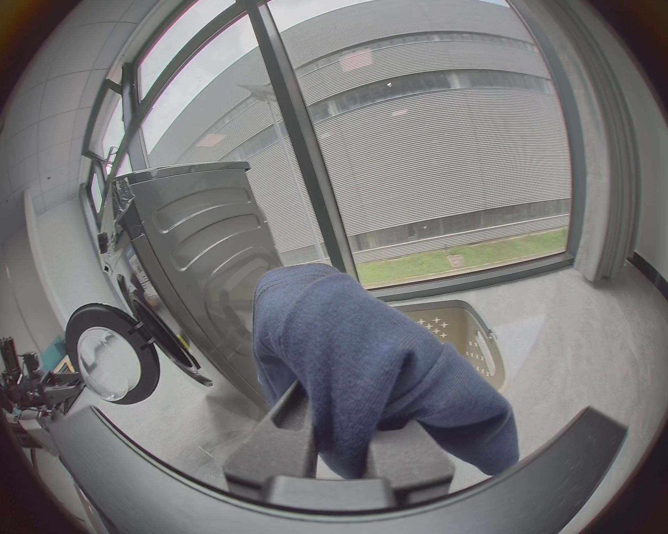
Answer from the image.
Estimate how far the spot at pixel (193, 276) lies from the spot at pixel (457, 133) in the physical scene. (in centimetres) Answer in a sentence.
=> A straight line from the spot at pixel (457, 133) to the spot at pixel (193, 276) would be 107.5 centimetres long.
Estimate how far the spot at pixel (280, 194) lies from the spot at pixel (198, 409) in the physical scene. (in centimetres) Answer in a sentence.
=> A straight line from the spot at pixel (198, 409) to the spot at pixel (280, 194) would be 115.7 centimetres long.
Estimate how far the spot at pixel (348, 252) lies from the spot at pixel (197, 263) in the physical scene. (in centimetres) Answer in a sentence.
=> A straight line from the spot at pixel (197, 263) to the spot at pixel (348, 252) would be 70.3 centimetres long.
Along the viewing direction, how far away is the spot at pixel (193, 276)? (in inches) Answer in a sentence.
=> The distance between the lens and the spot at pixel (193, 276) is 12.3 inches.
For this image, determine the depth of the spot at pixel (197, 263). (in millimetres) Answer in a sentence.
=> The distance from the camera to the spot at pixel (197, 263) is 325 millimetres.
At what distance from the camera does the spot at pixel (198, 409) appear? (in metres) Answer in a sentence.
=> The spot at pixel (198, 409) sits 0.598 metres from the camera.
